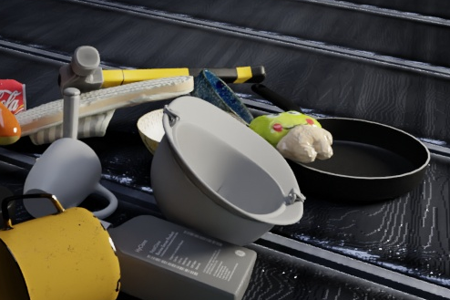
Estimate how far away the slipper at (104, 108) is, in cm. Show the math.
Edges: (21, 133), (194, 87)
True size across the view ≈ 24.7 cm
Apparent size = √((194 − 21)² + (133 − 87)²) = 179 px
Focal length ≈ 840 px
Distance from the camera = focal length × true size / apparent size = 840 × 24.7 / 179 = 115.9 cm
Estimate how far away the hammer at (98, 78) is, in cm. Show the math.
Edges: (61, 68), (265, 69)
True size across the view ≈ 30.4 cm
Apparent size = √((265 − 61)² + (69 − 68)²) = 204 px
Distance from the camera = focal length × true size / apparent size = 840 × 30.4 / 204 = 125.2 cm
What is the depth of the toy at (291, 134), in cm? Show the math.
Edges: (249, 124), (333, 154)
True size across the view ≈ 11.2 cm
Apparent size = √((333 − 249)² + (154 − 124)²) = 89 px
Distance from the camera = focal length × true size / apparent size = 840 × 11.2 / 89 = 105.7 cm
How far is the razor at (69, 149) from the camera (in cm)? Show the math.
Edges: (67, 87), (67, 186)
True size across the view ≈ 12.2 cm
Apparent size = 186 − 87 = 99 px
Distance from the camera = focal length × true size / apparent size = 840 × 12.2 / 99 = 103.5 cm
